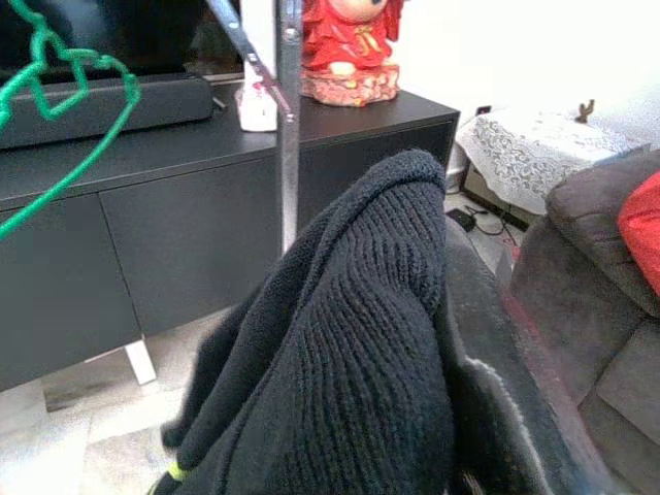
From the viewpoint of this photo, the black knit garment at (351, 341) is 5.5 cm away.
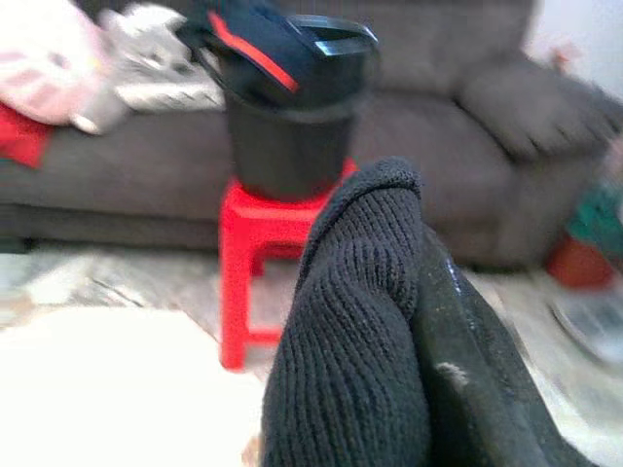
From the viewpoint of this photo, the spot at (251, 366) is 94.1 cm away.
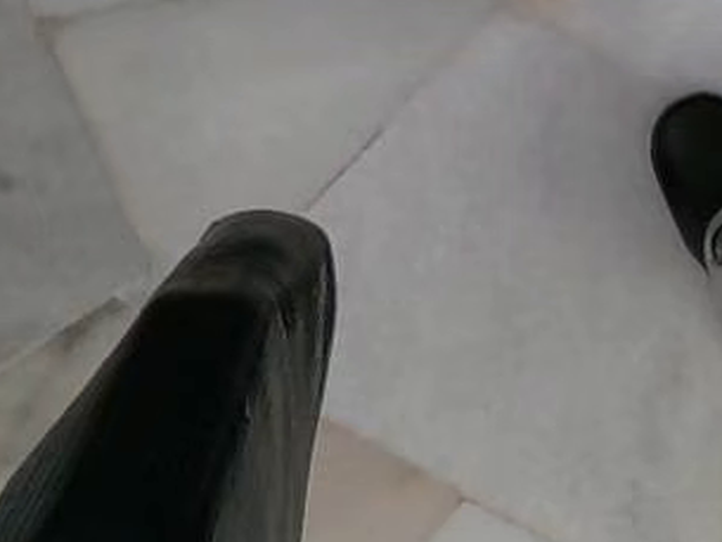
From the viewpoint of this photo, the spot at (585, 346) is 63.5 cm away.
